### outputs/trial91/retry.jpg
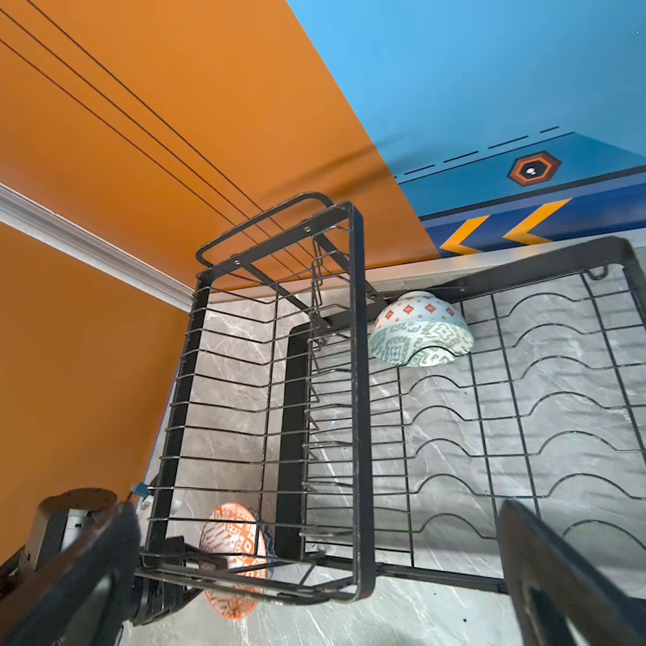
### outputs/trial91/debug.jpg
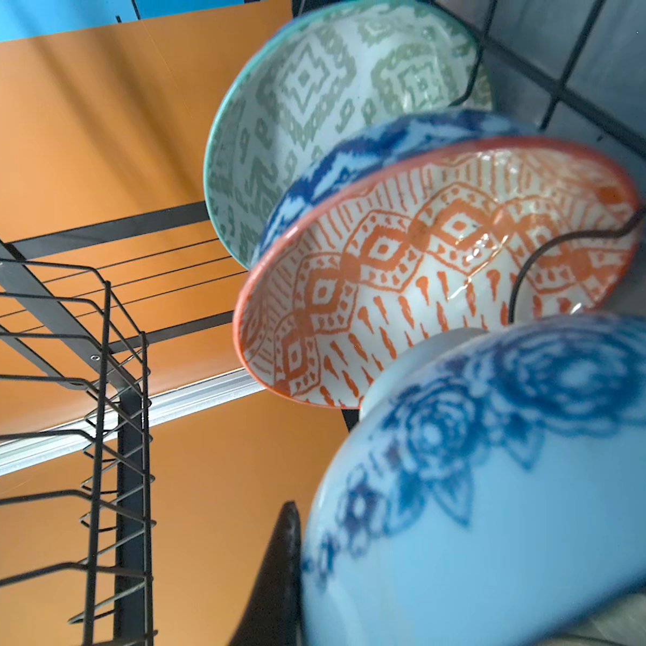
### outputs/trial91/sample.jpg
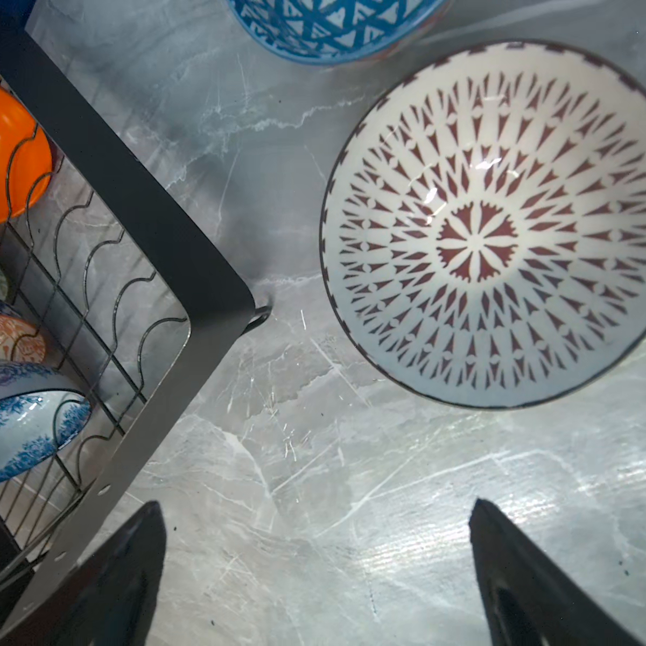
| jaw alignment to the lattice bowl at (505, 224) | Right: 3.3 inches / up: 1.9 inches. |
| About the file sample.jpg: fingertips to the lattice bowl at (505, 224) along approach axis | 3.7 inches. |
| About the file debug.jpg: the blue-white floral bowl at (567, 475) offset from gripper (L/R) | Right: 1.3 inches. |
